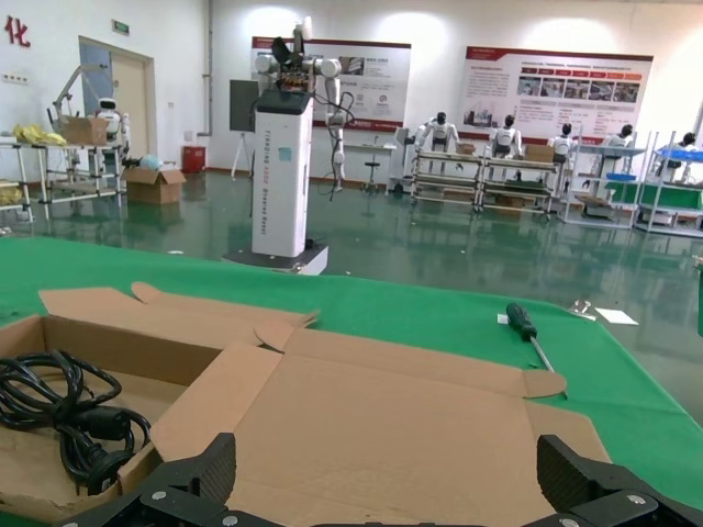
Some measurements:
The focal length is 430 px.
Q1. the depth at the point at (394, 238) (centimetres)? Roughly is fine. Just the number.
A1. 434

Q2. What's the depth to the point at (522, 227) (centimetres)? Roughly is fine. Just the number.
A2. 523

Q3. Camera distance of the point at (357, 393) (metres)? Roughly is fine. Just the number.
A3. 0.38

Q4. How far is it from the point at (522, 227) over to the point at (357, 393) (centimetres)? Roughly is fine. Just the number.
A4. 529

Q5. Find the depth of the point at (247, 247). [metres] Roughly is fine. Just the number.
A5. 2.76

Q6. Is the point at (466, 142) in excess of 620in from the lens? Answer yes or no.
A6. No

